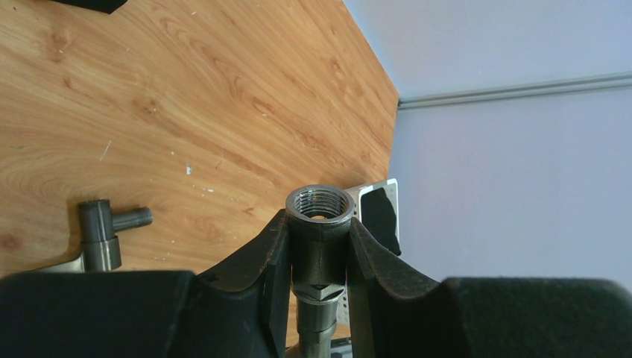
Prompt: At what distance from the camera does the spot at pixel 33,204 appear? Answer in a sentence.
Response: The distance between the lens and the spot at pixel 33,204 is 26.6 cm.

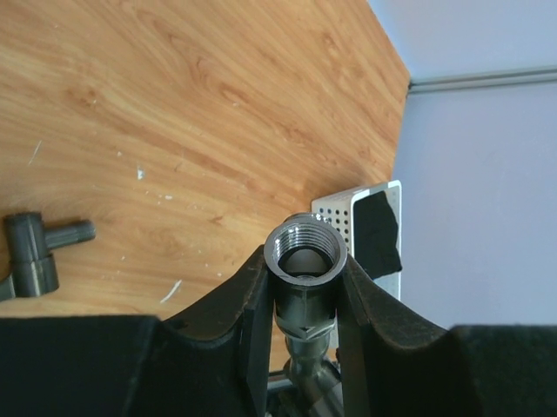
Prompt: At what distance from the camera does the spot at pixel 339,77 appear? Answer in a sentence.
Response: The distance between the lens and the spot at pixel 339,77 is 67.3 cm.

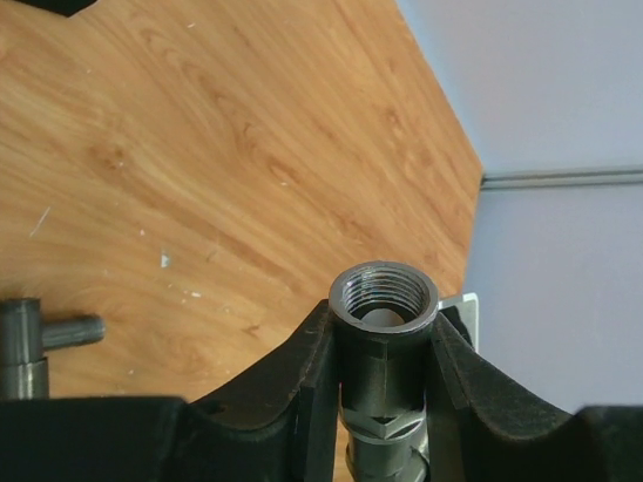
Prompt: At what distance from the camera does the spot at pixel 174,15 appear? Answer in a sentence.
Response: The distance between the lens and the spot at pixel 174,15 is 41.9 cm.

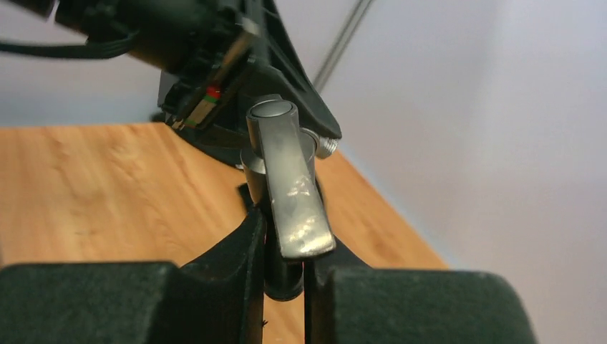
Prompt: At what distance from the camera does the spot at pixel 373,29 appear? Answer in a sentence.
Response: The distance between the lens and the spot at pixel 373,29 is 77.0 cm.

